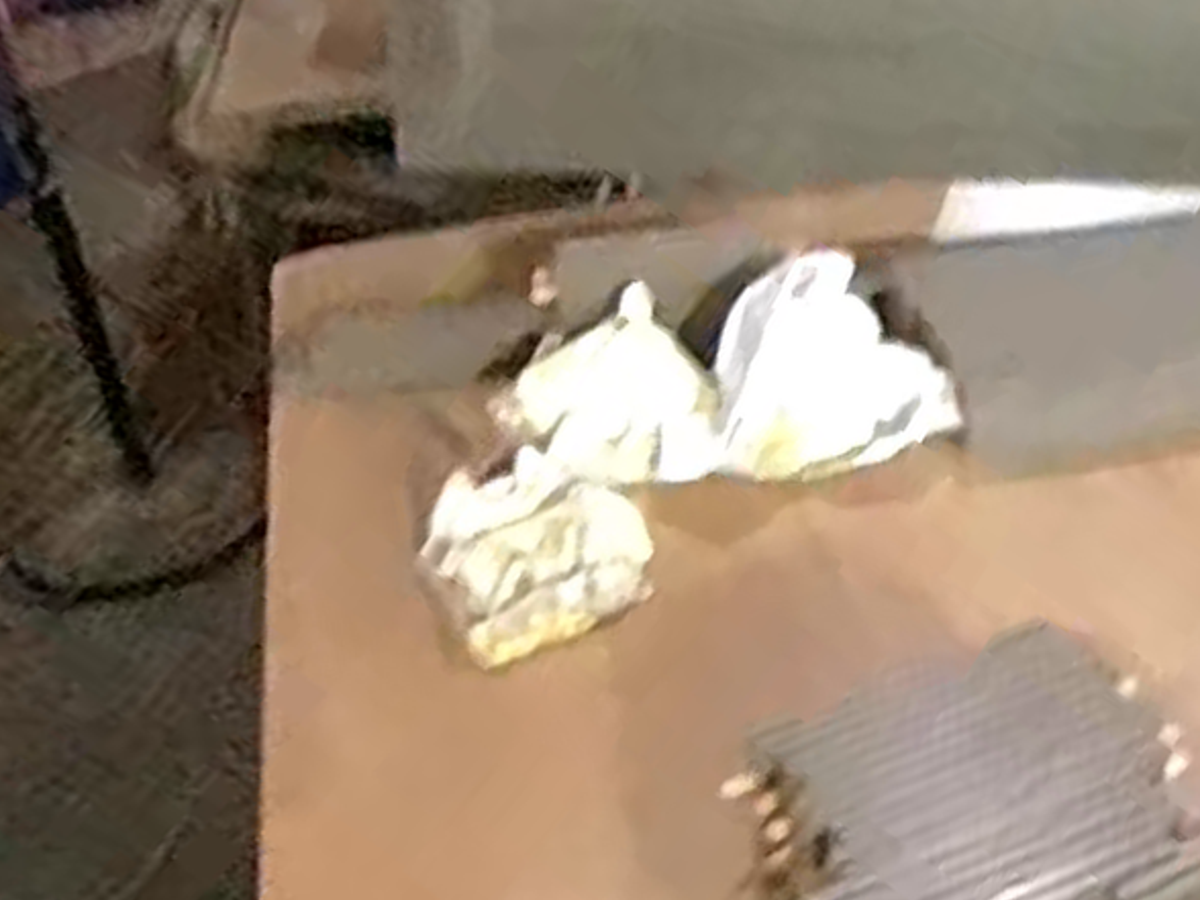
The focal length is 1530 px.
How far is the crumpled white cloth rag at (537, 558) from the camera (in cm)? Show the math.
Edges: (439, 602), (637, 503)
Real span ≈ 13.0 cm
Span in pixels = √((637 − 439)² + (602 − 503)²) = 221 px
Distance = focal length × real span ÷ span in pixels = 1530 × 13.0 ÷ 221 = 90.0 cm
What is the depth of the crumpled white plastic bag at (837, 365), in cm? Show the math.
Edges: (711, 371), (950, 372)
Real span ≈ 15.4 cm
Span in pixels = √((950 − 711)² + (372 − 371)²) = 239 px
Distance = focal length × real span ÷ span in pixels = 1530 × 15.4 ÷ 239 = 98.6 cm
